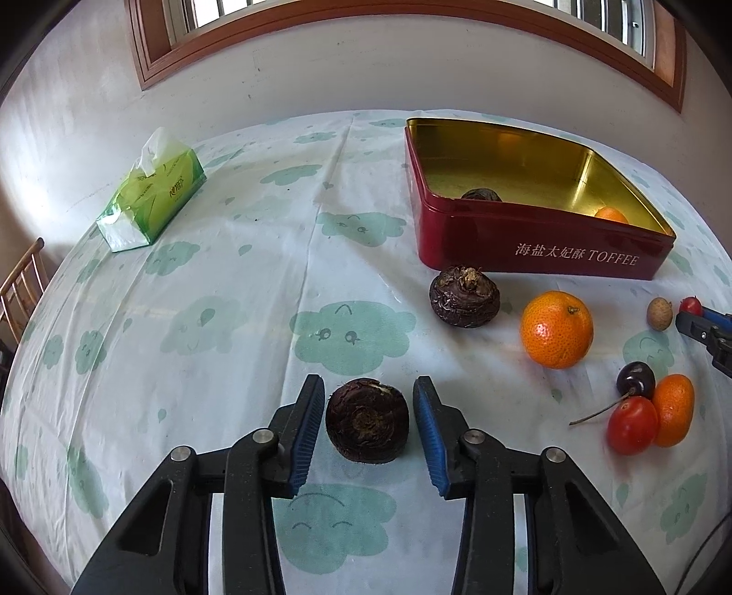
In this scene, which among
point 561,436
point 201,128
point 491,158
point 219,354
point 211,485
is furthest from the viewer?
point 201,128

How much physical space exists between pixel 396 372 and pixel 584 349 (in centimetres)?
9.8

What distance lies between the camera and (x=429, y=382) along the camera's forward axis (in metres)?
0.112

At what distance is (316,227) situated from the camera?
8.07 inches

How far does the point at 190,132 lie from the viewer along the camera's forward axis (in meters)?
0.546

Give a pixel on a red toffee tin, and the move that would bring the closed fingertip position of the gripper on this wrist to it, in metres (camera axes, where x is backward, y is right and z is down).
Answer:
(526, 247), offset (-0.021, 0.099, -0.073)

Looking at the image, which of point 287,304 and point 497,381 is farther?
point 287,304

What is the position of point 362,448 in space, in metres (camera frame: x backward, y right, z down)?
(-0.099, -0.002, 0.053)

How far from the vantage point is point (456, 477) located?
6.4cm

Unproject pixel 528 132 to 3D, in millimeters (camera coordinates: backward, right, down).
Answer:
(-230, 179, -199)

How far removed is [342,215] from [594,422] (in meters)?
0.225

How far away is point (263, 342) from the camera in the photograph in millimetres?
151

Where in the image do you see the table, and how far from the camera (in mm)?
(183, 321), 166 mm

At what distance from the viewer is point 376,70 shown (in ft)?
1.449

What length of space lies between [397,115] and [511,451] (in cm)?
48.7

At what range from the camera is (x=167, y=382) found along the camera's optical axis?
0.138m

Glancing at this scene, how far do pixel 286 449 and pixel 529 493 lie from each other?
7.4 cm

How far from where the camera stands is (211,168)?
0.337 m

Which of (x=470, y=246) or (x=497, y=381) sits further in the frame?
(x=470, y=246)

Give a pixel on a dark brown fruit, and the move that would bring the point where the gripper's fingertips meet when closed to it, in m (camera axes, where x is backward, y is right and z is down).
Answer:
[366, 426], offset (0.031, 0.000, 0.009)
